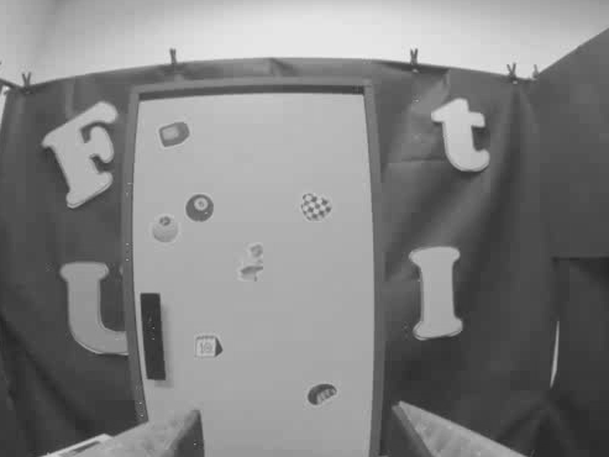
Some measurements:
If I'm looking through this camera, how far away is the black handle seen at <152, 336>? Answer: ~52.1 centimeters
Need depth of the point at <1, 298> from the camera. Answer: ~99.5 centimeters
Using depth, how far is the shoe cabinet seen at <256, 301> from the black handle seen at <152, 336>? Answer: ~15.9 centimeters
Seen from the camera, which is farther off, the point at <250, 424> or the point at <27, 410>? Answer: the point at <27, 410>
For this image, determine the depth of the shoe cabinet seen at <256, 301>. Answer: ~54.9 centimeters
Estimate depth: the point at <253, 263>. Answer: ~55.5 centimeters
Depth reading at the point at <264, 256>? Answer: ~55.8 centimeters
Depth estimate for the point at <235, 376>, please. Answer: ~52.8 centimeters
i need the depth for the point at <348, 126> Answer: ~58.4 centimeters
